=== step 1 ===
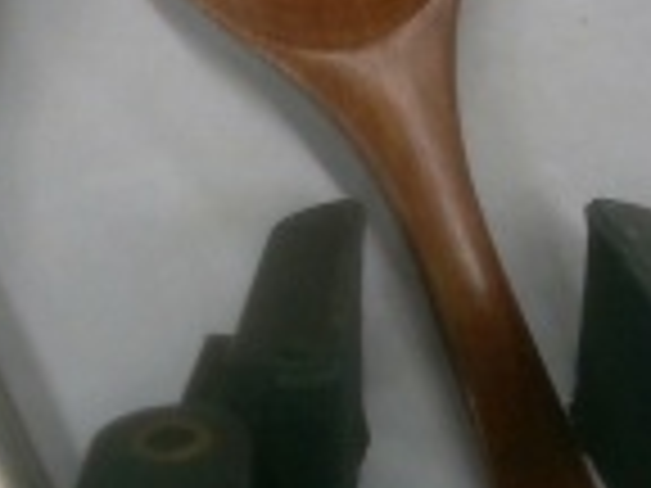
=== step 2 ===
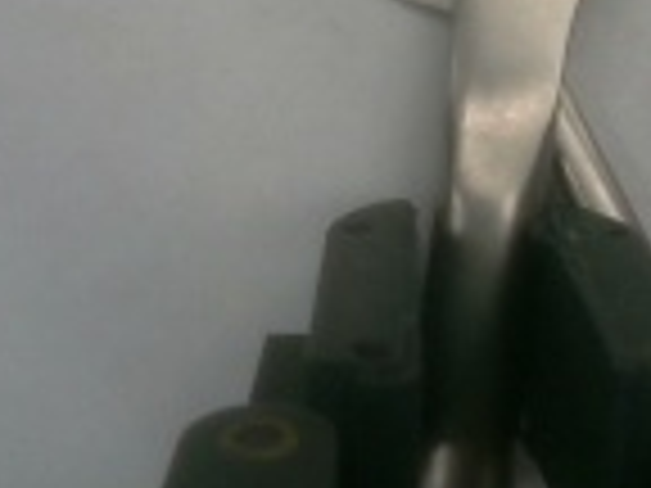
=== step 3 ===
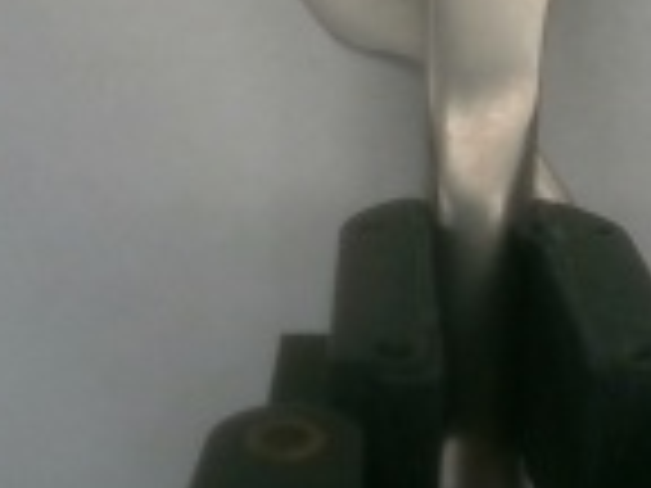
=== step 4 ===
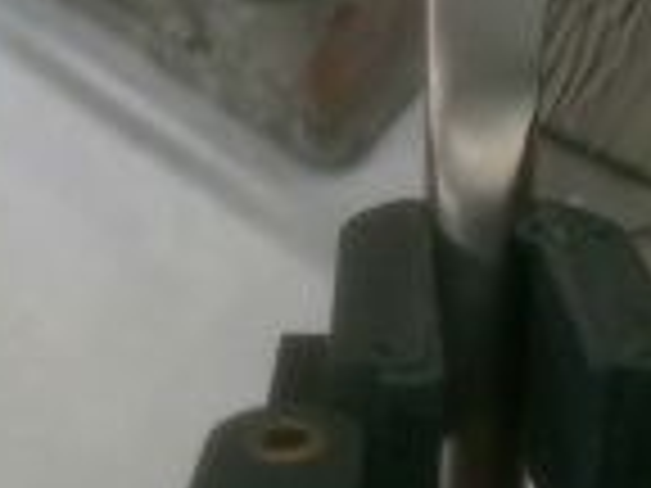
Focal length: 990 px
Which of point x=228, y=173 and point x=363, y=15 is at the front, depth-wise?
point x=363, y=15
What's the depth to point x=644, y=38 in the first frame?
about 11.3 centimeters
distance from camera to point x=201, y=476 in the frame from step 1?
about 6.5 centimeters
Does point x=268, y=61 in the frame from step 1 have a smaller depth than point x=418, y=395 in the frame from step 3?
no
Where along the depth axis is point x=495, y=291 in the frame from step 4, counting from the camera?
about 8.7 centimeters
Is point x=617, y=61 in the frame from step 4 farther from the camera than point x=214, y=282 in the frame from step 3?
yes
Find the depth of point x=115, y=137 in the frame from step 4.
about 27.5 centimeters
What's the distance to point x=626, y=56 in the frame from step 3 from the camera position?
about 11.4 centimeters
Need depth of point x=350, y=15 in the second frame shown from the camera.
about 10.9 centimeters
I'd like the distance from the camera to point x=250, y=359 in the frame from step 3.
about 12.1 centimeters
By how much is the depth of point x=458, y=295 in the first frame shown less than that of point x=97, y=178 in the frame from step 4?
16.7 centimeters
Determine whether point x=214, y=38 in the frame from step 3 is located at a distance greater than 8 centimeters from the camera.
yes
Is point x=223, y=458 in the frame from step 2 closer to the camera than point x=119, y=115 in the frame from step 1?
yes
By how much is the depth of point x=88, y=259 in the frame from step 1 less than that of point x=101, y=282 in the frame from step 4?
14.2 centimeters
